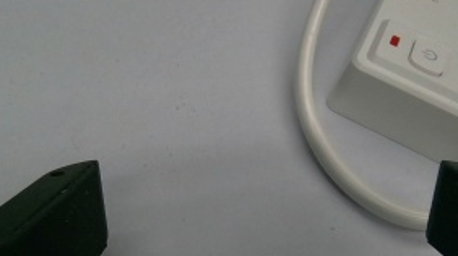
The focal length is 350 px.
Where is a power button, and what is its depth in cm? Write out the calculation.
Location: (429, 57)
Edge pixels: (413, 50), (446, 63)
Apparent size = √((446 - 413)² + (63 - 50)²) = 35 px
Real size ≈ 1.3 cm
Distance = focal length · real size / apparent size = 350 · 1.3 / 35 = 13.0 cm
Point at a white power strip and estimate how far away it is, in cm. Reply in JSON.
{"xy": [457, 83], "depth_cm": 12.6}
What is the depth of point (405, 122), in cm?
13.4
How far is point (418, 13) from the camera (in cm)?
14.8
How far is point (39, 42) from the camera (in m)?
0.139
